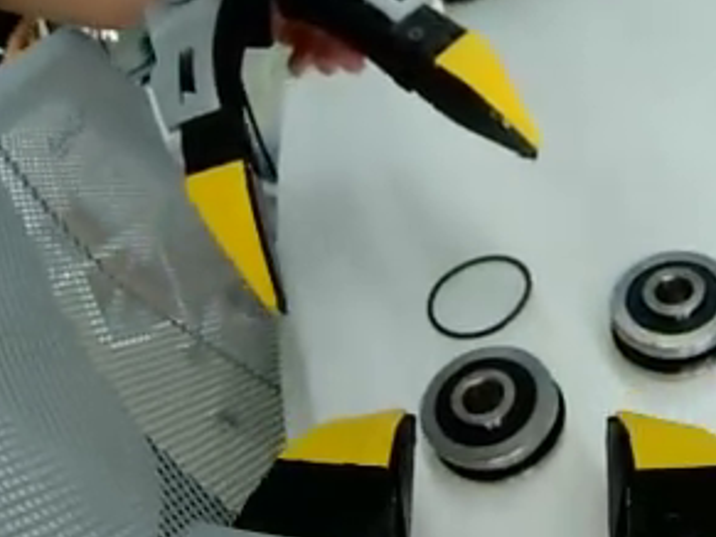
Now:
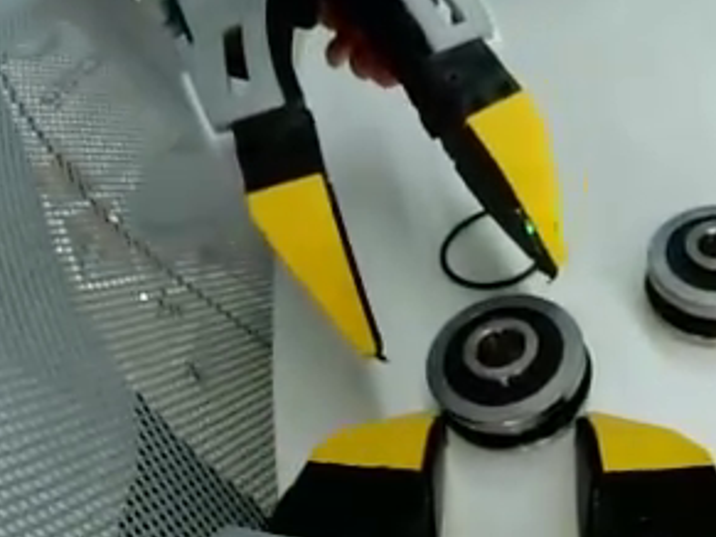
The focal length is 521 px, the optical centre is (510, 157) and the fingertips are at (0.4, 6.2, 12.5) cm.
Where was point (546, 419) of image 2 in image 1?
[528, 455]
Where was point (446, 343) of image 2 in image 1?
[436, 393]
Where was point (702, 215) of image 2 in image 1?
[659, 262]
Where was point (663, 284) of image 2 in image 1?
[625, 331]
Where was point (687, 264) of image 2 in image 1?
[645, 312]
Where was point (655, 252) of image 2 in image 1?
[617, 301]
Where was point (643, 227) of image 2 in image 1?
[607, 275]
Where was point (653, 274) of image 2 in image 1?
[616, 322]
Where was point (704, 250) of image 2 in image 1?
[661, 296]
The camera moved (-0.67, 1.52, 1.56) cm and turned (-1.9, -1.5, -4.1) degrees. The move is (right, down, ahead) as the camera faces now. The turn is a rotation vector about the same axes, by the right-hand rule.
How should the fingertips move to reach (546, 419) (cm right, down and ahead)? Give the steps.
Same point in image 1: (528, 455)
Lens distortion: too large to triangulate
Estimated depth ≈ 11.3 cm
Right of the camera ≈ 0.8 cm
Down from the camera ≈ 6.2 cm
Offset = (right, down, depth) - fingertips = (0.8, 6.2, 11.3) - (0.4, 6.2, 12.5) = (0.4, 0.0, -1.2) cm
Between the fingers? yes
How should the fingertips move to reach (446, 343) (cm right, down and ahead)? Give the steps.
Same point in image 1: (436, 393)
Lens distortion: too large to triangulate
Estimated depth ≈ 13.3 cm
Right of the camera ≈ -1.7 cm
Down from the camera ≈ 5.0 cm
Offset = (right, down, depth) - fingertips = (-1.7, 5.0, 13.3) - (0.4, 6.2, 12.5) = (-2.1, -1.2, 0.8) cm
Between the fingers? maybe
